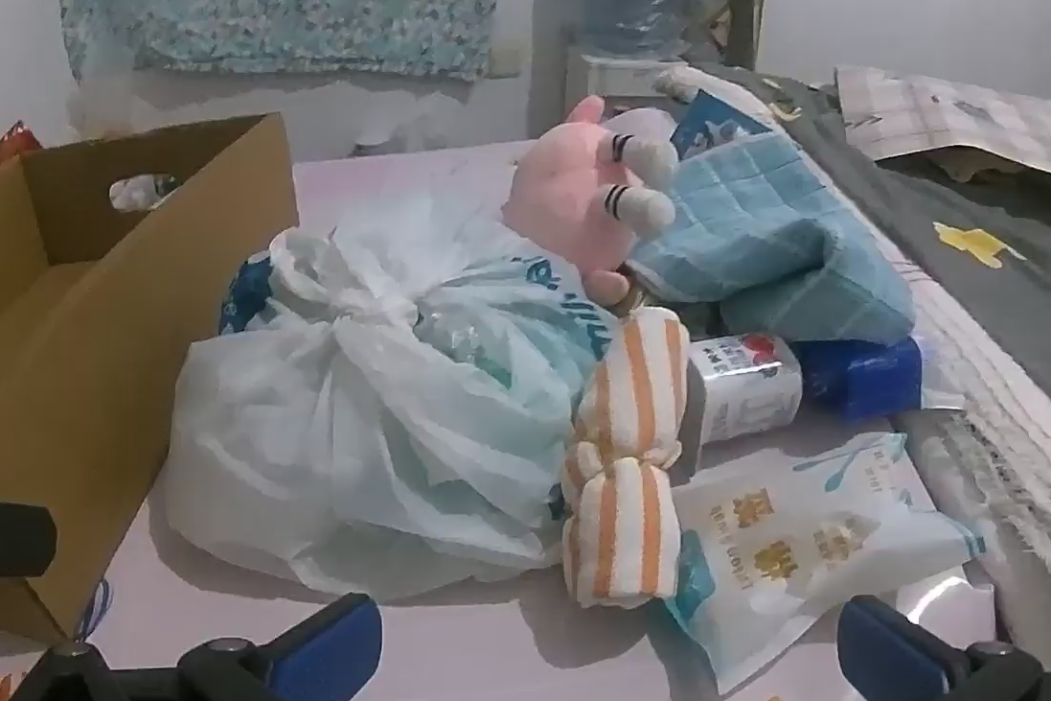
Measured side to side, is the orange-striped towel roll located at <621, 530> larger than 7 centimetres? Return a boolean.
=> false
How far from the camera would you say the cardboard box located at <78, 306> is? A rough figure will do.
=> 25 centimetres
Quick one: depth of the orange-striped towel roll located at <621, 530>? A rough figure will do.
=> 27 centimetres
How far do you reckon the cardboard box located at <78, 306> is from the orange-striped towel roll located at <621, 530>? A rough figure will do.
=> 26 centimetres
